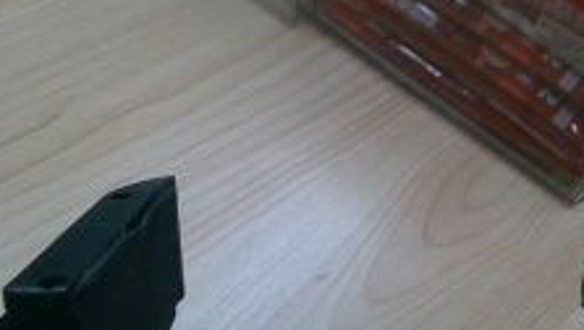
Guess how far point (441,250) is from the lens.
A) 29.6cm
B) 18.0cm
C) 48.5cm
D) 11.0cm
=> B)
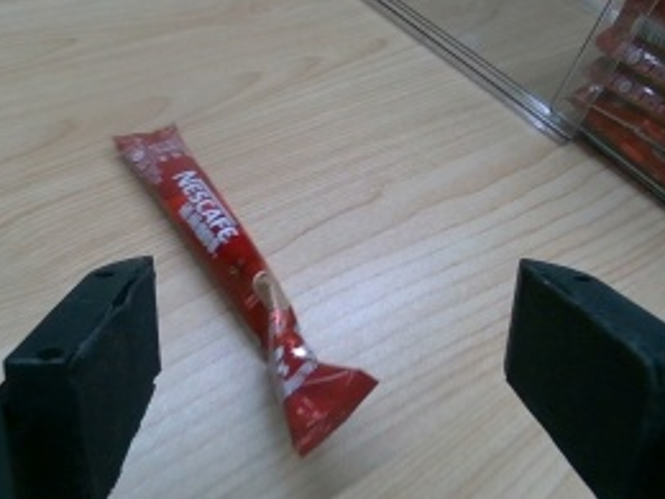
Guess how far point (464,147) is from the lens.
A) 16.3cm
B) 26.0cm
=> B)
